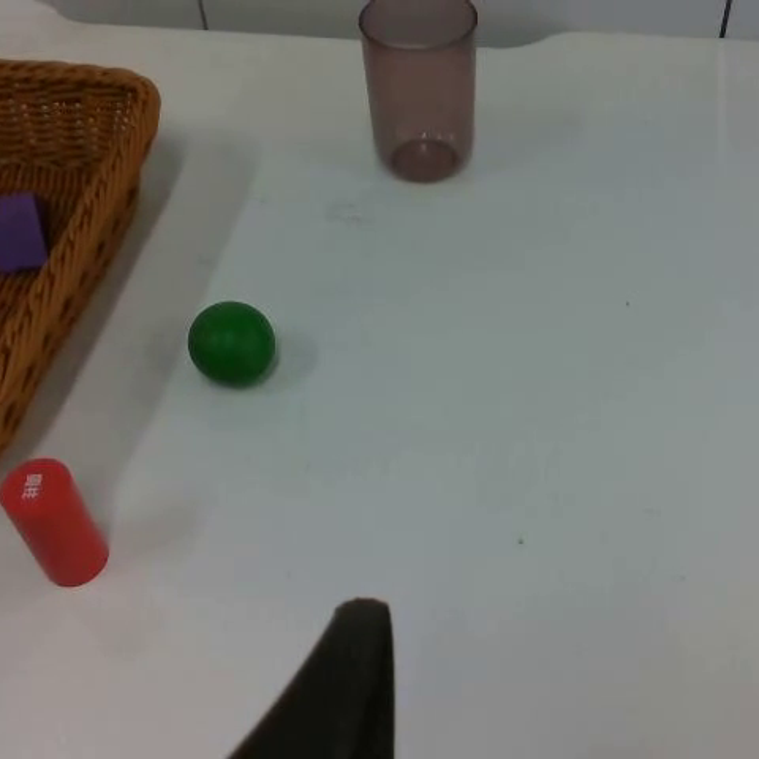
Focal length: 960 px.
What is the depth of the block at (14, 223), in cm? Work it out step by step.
Physical size ≈ 4.1 cm
Endpoints: (10, 195), (21, 270)
Apparent size = √((21 − 10)² + (270 − 195)²) = 76 px
Depth = focal length × physical size ÷ apparent size = 960 × 4.1 ÷ 76 = 51.8 cm
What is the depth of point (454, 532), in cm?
45.2
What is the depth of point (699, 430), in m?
0.487
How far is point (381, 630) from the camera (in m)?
0.106
